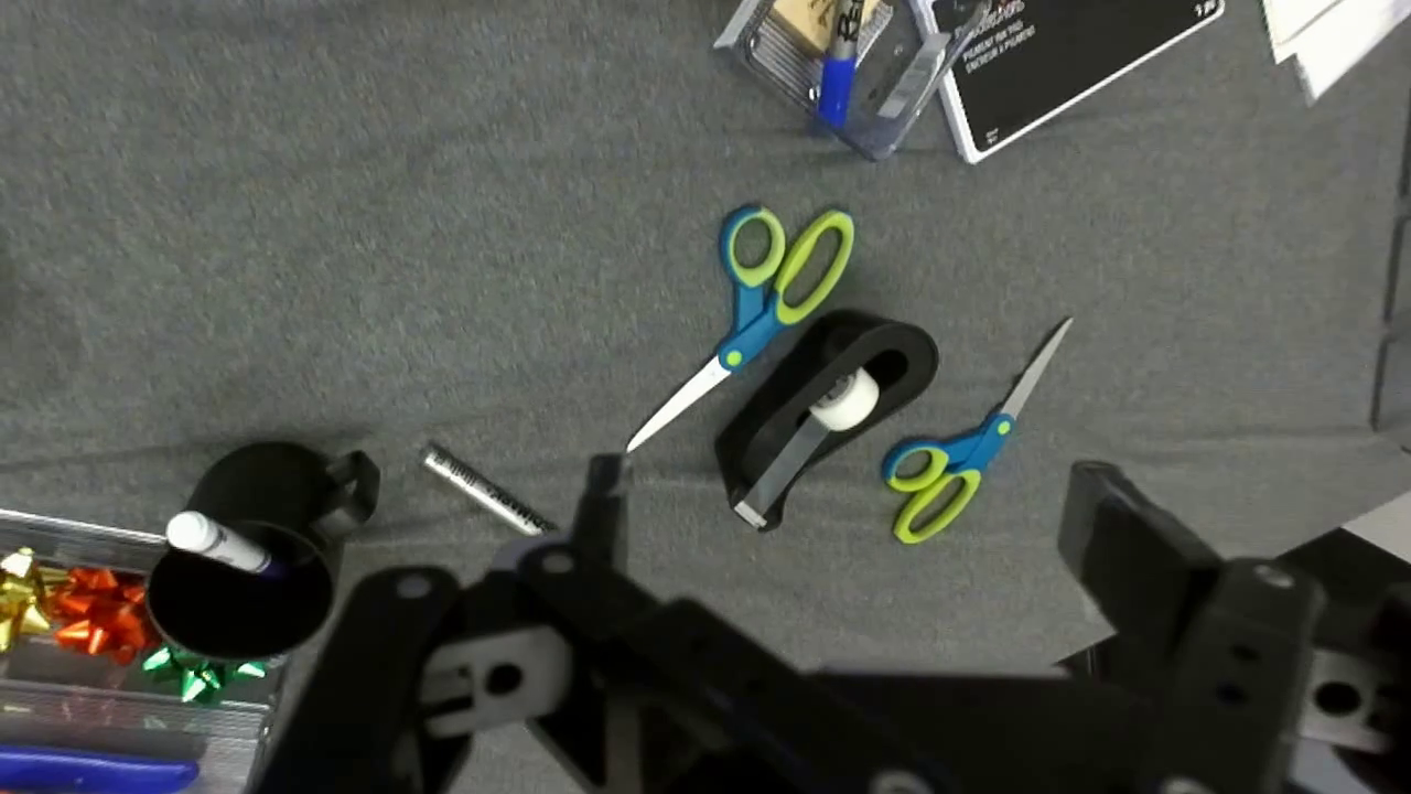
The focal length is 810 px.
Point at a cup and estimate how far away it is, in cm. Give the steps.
Pixel: (238, 605)
Edge pixels: (210, 658), (301, 444)
Size in the image = √((301 - 210)² + (658 - 444)²) = 233 px
Real size ≈ 12.0 cm
Distance = focal length × real size / size in the image = 810 × 12.0 / 233 = 41.7 cm
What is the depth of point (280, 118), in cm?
41.0
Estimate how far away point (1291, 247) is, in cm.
63.5
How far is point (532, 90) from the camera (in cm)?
43.8
